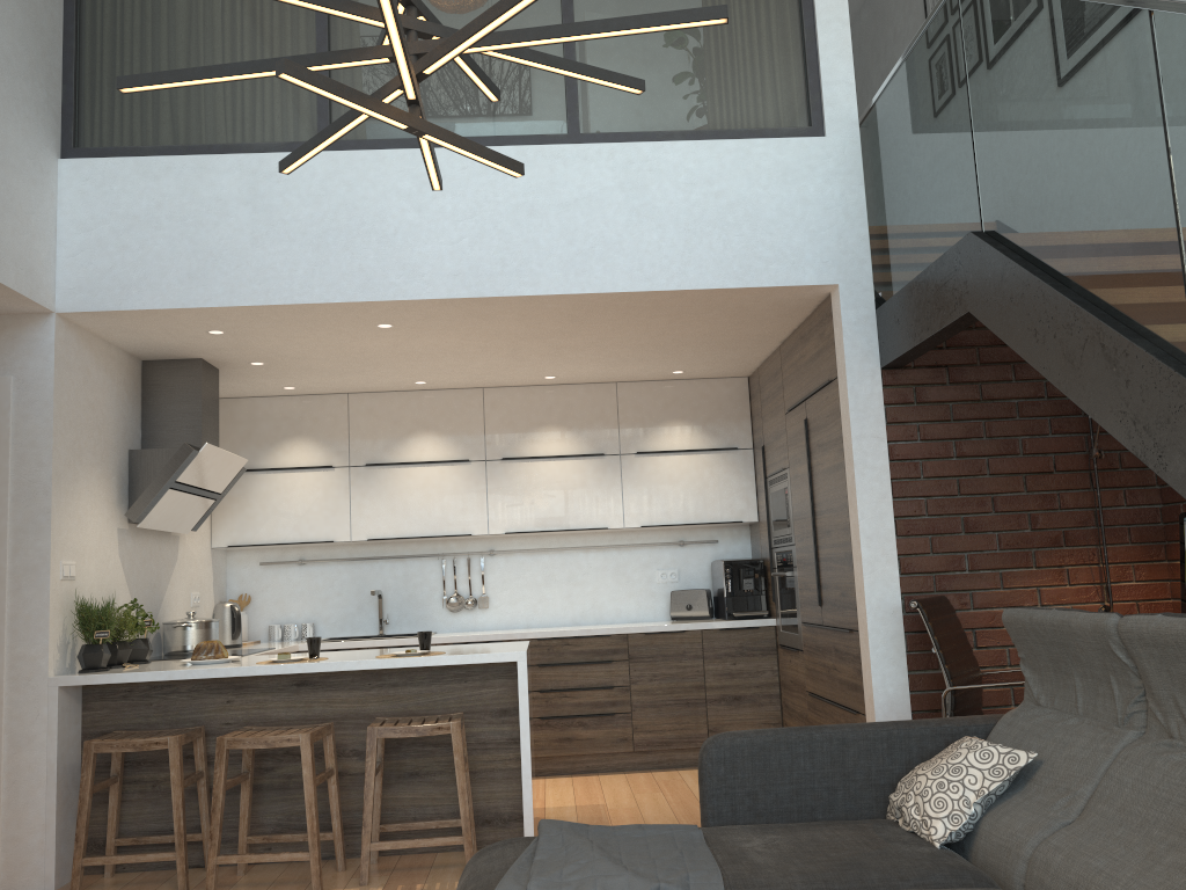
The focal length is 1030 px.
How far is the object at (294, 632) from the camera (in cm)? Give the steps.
Opposite edges: (268, 634), (314, 633)
True size ≈ 29.9 cm
Size in pixels = √((314 − 268)² + (634 − 633)²) = 46 px
Depth = focal length × true size / size in pixels = 1030 × 29.9 / 46 = 669.5 cm
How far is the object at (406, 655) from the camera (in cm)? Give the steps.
Opposite edges: (377, 656), (444, 652)
True size ≈ 29.7 cm
Size in pixels = √((444 − 377)² + (656 − 652)²) = 67 px
Depth = focal length × true size / size in pixels = 1030 × 29.7 / 67 = 456.6 cm
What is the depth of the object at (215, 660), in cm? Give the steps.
Opposite edges: (182, 663), (241, 658)
True size ≈ 26.9 cm
Size in pixels = √((241 − 182)² + (663 − 658)²) = 59 px
Depth = focal length × true size / size in pixels = 1030 × 26.9 / 59 = 469.6 cm
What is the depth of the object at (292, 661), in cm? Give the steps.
Opposite edges: (257, 661), (329, 659)
True size ≈ 31.5 cm
Size in pixels = √((329 − 257)² + (661 − 659)²) = 72 px
Depth = focal length × true size / size in pixels = 1030 × 31.5 / 72 = 450.6 cm
